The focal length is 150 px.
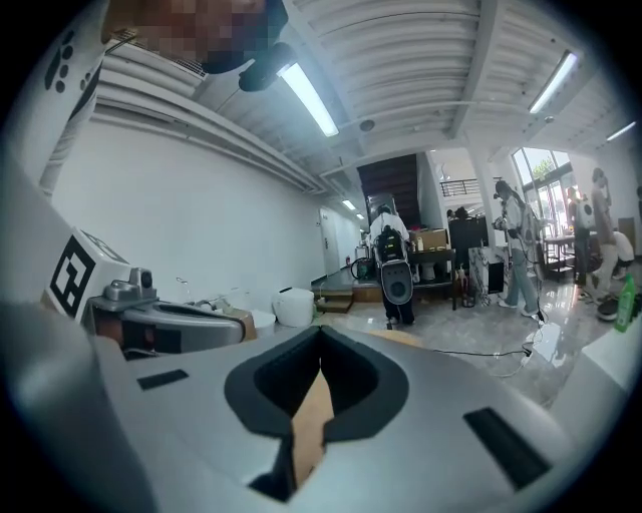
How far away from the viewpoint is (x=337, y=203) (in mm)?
5063

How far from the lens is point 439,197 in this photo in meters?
2.08

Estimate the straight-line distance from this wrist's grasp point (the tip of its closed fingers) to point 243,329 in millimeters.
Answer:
62

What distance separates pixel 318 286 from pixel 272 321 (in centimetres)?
190.1

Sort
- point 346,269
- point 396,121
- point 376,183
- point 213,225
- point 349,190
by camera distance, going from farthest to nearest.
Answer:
point 346,269
point 349,190
point 376,183
point 396,121
point 213,225

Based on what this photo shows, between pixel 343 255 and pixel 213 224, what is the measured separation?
14.500ft

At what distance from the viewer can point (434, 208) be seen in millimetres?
2330

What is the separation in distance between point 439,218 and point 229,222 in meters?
3.25

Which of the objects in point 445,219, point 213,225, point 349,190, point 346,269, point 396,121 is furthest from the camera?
point 346,269

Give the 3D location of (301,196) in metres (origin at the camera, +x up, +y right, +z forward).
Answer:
(1.302, -0.398, 3.255)

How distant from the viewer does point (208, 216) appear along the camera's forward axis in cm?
143.0

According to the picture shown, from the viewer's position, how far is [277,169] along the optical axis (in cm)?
237.9

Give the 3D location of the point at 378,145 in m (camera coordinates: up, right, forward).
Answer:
(1.902, 1.036, 2.199)

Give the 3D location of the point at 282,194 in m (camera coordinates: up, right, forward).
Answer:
(1.114, -0.683, 2.657)

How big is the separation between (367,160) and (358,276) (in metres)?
2.38

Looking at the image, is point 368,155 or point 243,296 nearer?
point 243,296

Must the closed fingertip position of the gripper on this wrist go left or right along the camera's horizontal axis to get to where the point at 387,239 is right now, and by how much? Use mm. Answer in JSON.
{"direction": "right", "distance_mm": 717}

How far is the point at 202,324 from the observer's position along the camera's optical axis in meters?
0.09

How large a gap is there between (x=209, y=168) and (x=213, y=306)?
1.57 m

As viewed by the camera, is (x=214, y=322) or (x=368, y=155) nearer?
(x=214, y=322)

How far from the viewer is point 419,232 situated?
211.0cm

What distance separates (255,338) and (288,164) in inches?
93.83

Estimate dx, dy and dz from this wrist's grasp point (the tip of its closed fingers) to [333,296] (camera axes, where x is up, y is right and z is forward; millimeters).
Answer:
(-693, 265, 2555)

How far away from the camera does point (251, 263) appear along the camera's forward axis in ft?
6.29

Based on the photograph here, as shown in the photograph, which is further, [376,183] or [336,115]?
[376,183]

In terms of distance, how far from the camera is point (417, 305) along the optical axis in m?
2.01

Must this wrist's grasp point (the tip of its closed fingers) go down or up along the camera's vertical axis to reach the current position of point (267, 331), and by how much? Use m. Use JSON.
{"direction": "down", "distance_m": 0.675}
